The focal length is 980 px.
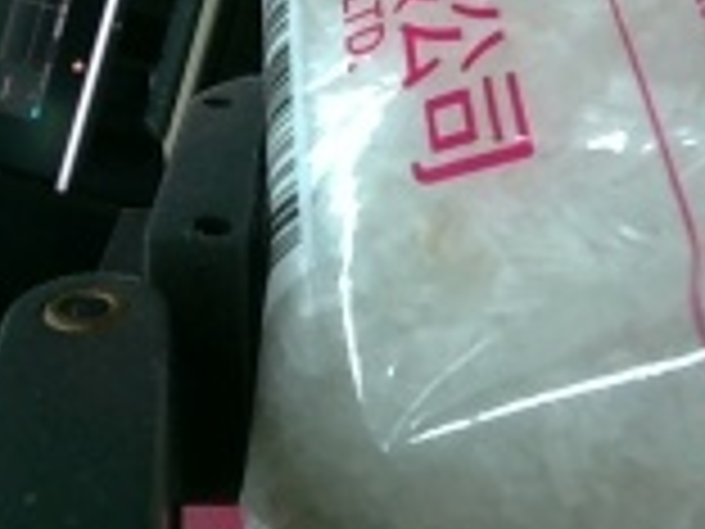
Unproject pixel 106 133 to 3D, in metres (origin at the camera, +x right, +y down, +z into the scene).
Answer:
(-0.387, -0.208, 1.528)

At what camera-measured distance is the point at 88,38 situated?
1459 millimetres

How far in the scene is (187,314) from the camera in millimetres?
83

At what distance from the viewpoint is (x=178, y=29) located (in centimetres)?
135.1

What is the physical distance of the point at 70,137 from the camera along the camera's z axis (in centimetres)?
151.4

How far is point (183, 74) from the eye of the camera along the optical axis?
128.2cm

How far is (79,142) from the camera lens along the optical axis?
1527 mm

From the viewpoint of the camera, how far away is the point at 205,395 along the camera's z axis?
8.2cm

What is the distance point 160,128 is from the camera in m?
1.39

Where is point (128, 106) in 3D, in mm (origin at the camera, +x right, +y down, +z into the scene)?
(-348, -248, 1510)

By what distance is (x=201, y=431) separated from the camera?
0.268 ft
